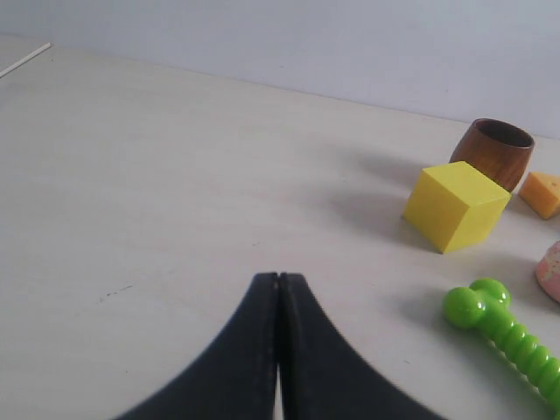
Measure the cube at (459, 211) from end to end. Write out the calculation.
Real span ~ 8.4 cm
Edges: (416, 181), (489, 232)
Span in the image = sqrt((489 - 416)**2 + (232 - 181)**2) = 89 px
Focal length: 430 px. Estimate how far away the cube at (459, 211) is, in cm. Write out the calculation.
Depth = focal length * real span / span in the image = 430 * 8.4 / 89 = 40.6 cm
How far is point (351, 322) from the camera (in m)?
0.324
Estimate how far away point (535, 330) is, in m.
0.349
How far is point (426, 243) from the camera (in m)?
0.413
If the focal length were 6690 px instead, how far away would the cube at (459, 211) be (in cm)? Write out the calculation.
Depth = focal length * real span / span in the image = 6690 * 8.4 / 89 = 631.4 cm
